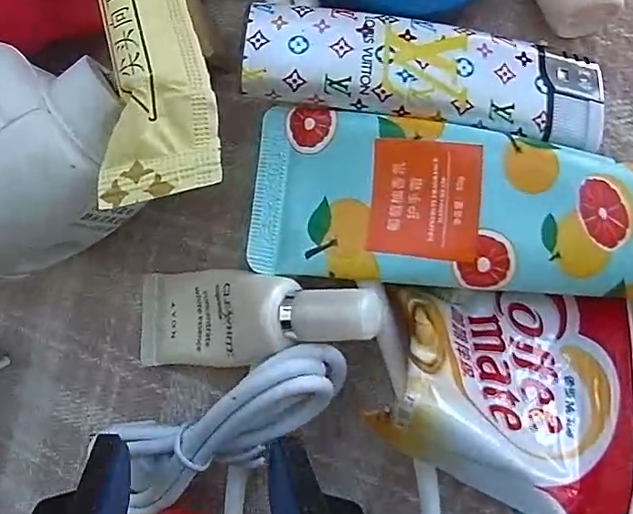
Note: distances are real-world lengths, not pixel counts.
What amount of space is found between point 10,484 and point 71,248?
9.3cm

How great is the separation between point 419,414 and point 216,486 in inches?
2.63

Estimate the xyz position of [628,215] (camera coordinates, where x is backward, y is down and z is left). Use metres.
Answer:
(-0.099, -0.009, -0.062)

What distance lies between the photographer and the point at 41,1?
0.411 feet

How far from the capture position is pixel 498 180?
108mm

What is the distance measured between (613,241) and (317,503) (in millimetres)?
74

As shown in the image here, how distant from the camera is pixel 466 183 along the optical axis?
109 millimetres

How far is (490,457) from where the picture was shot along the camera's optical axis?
0.09m

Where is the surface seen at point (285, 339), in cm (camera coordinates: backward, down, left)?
(-11.6, 1.7, 0.6)

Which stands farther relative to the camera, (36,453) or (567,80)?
(36,453)

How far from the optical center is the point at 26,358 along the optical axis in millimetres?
155

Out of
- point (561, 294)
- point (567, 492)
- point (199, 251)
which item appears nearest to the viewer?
point (567, 492)

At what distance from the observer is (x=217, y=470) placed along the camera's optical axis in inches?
5.32

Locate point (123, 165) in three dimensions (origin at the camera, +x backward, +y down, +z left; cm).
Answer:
(-10.2, -1.8, 3.6)

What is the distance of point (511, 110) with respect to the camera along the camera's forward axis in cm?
11.2

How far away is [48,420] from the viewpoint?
15.3 centimetres

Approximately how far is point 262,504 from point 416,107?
102 mm

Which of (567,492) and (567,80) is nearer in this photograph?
(567,492)

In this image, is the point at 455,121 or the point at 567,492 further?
the point at 455,121

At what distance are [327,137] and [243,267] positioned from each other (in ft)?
0.13

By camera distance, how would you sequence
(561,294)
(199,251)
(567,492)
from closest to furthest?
1. (567,492)
2. (561,294)
3. (199,251)

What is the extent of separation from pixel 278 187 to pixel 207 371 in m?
0.05

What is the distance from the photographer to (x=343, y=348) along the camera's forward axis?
0.13m
